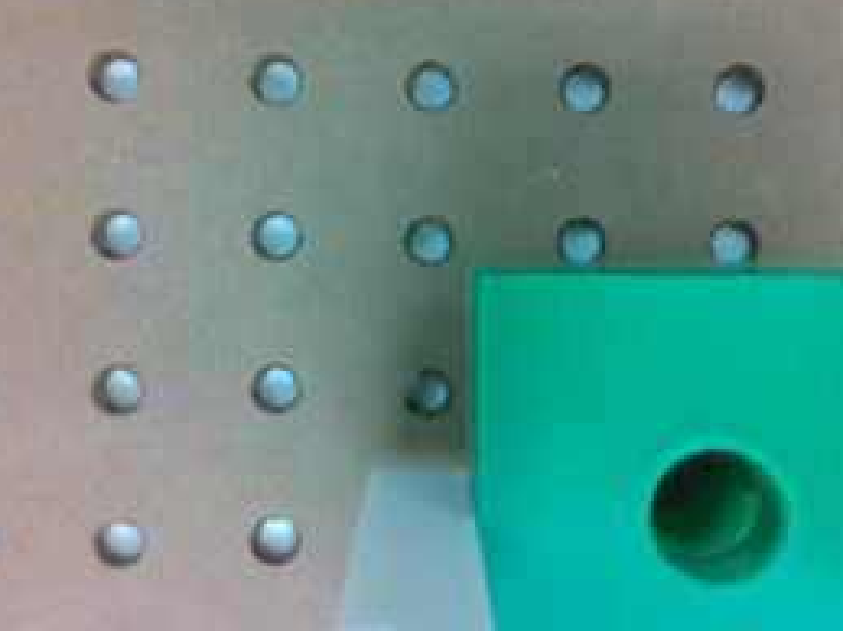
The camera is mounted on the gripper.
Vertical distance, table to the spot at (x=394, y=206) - 0.0 inches
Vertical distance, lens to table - 6.5 inches
